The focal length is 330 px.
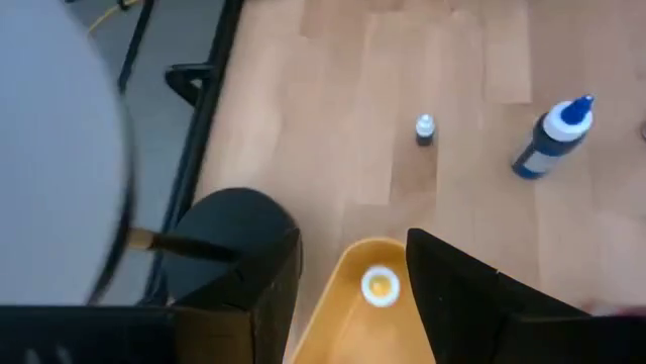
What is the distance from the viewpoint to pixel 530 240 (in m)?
0.305

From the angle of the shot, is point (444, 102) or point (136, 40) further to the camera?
point (136, 40)

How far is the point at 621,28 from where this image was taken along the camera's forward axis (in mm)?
346

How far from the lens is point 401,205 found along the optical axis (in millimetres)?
343

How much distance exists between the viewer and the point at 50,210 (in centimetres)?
9.1

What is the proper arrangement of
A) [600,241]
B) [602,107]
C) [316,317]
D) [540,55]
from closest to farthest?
1. [316,317]
2. [600,241]
3. [602,107]
4. [540,55]

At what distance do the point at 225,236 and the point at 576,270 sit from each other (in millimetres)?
338

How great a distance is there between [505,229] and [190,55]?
47.3 centimetres

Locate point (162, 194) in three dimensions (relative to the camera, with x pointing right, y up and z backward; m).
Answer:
(-0.207, -0.012, -0.411)

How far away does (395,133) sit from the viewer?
0.370 meters

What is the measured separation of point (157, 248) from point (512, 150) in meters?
0.339

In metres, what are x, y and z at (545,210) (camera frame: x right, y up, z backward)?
(0.210, -0.024, -0.310)

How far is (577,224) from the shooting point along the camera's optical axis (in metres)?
0.299

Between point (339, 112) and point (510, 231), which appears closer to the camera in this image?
point (510, 231)

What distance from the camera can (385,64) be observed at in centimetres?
40.2

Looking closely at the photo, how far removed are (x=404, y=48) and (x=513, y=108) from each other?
147mm

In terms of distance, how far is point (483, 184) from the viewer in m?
0.330

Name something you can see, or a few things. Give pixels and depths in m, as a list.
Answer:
- yellow-topped bottle (380, 286): 0.229 m
